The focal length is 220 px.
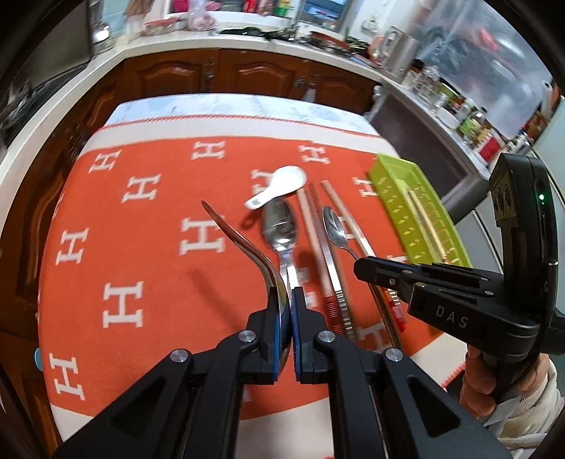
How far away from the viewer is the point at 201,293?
0.641ft

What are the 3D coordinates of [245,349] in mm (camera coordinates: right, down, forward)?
(-13, 39, 70)

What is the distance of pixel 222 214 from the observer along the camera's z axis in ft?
0.81

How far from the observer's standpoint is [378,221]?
12.29 inches

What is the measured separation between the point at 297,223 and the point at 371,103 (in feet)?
3.31

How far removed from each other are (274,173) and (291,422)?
0.30m

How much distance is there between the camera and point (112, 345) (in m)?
0.14

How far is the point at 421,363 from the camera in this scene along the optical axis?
20.6 centimetres

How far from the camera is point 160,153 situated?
0.893 feet

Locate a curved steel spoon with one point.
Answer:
(240,240)

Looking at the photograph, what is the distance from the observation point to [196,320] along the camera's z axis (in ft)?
0.60

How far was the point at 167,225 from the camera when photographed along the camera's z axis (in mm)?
221

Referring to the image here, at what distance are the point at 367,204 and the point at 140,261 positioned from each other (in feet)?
1.06

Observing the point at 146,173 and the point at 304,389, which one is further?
the point at 146,173

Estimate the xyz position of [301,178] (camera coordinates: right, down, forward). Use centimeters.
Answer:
(2.8, -8.6, 29.8)

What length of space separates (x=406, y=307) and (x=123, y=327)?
332 mm

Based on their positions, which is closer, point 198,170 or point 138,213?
point 138,213

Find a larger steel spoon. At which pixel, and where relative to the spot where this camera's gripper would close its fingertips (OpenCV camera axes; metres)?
(281, 226), offset (0.000, -0.049, 0.108)

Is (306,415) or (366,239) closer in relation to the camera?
(306,415)
